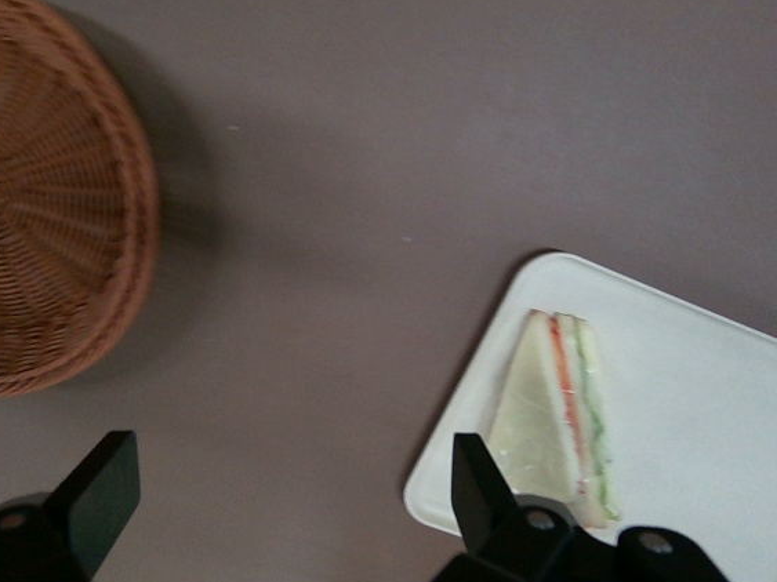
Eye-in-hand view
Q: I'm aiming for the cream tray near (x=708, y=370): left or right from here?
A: To reach the cream tray near (x=708, y=370), the hand has to go right.
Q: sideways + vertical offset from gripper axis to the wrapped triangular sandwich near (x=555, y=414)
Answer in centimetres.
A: Aligning the claw with the wrapped triangular sandwich near (x=555, y=414) in the tool frame takes 18 cm to the right and 10 cm down.
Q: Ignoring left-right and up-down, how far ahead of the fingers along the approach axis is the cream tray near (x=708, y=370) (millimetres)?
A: Projected onto the approach axis, the distance from the fingertips to the cream tray near (x=708, y=370) comes to 248 mm.
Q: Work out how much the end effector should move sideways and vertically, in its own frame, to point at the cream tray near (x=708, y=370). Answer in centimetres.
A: To center the cream tray near (x=708, y=370) on the tool axis, the gripper moves 31 cm to the right and 7 cm down.
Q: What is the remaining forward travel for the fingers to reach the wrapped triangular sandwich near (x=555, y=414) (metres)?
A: Projected onto the approach axis, the distance from the fingertips to the wrapped triangular sandwich near (x=555, y=414) comes to 0.23 m.
